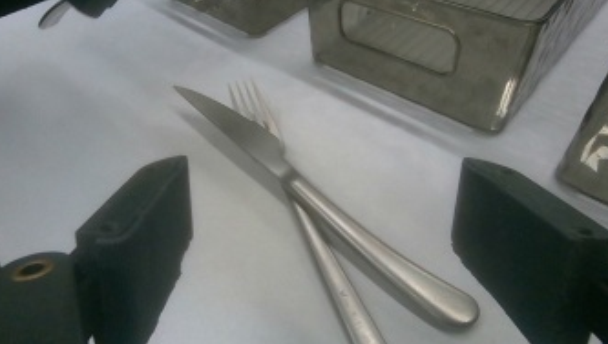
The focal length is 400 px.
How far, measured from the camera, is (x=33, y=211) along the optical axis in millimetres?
239

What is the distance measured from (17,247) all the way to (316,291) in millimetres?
175

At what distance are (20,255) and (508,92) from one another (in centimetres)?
28.8

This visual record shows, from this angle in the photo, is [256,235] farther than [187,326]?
Yes

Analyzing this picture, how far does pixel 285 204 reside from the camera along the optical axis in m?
0.23

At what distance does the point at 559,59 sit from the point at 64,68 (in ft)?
1.32

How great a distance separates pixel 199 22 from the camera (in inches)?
14.63

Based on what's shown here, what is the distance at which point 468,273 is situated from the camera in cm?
19.4

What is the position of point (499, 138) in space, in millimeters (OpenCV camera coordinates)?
(119, -21, 246)

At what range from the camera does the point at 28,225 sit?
0.23m

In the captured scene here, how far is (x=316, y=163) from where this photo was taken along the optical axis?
245mm

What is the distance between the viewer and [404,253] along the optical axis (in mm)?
203

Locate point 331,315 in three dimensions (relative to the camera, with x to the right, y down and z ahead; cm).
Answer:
(1.2, 6.6, 18.6)

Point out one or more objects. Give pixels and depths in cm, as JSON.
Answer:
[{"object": "knife", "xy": [311, 196], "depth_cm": 21.7}, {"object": "fork", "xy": [307, 225], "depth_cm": 21.3}]

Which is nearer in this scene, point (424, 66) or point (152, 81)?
point (424, 66)

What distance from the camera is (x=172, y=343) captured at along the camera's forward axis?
0.18 meters

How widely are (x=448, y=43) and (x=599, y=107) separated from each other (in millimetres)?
108

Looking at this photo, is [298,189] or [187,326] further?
[298,189]
